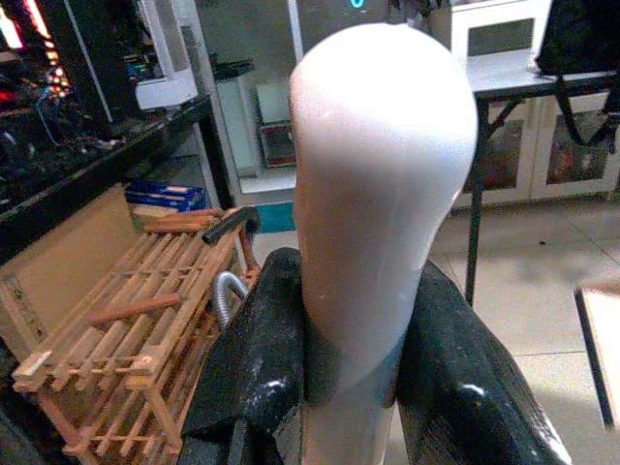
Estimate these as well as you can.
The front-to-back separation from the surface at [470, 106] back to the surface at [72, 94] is 88.4 cm.
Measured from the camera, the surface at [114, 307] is 71.1 cm away.
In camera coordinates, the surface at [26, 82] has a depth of 97.3 cm.
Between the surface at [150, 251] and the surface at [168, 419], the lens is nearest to the surface at [168, 419].
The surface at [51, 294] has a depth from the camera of 71.2 cm.
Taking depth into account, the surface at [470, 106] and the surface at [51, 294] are 83.0 cm apart.
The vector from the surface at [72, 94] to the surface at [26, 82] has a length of 13.9 cm.
